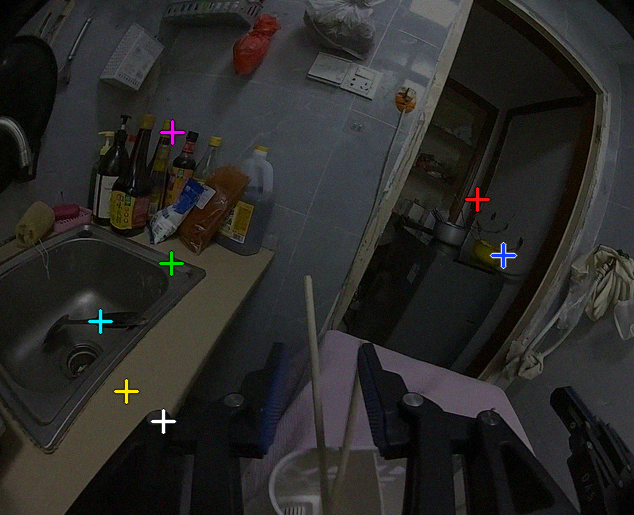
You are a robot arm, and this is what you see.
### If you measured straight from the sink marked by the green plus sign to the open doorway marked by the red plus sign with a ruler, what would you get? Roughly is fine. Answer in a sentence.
distance from the sink marked by the green plus sign to the open doorway marked by the red plus sign is roughly 192 cm

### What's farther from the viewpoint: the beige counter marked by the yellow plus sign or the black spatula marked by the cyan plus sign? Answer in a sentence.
Of the beige counter marked by the yellow plus sign and the black spatula marked by the cyan plus sign, the one with the larger depth is the black spatula.

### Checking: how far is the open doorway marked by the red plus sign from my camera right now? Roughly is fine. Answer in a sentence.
Along the camera's viewing axis, the open doorway marked by the red plus sign is 164 cm out.

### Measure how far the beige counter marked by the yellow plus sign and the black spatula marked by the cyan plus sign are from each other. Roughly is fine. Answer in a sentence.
The black spatula marked by the cyan plus sign lies at a distance from the beige counter marked by the yellow plus sign of about 15 cm.

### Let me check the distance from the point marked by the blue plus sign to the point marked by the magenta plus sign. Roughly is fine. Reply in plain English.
Straight-line distance, the point marked by the blue plus sign to the point marked by the magenta plus sign: 157 cm.

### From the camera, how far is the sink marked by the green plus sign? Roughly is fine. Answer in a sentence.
Relative to the camera, the sink marked by the green plus sign sits at a depth of 45 cm.

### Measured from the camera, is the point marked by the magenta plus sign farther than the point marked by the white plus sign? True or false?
True

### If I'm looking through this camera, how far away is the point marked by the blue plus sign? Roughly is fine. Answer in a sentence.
Relative to the camera, the point marked by the blue plus sign sits at a depth of 118 cm.

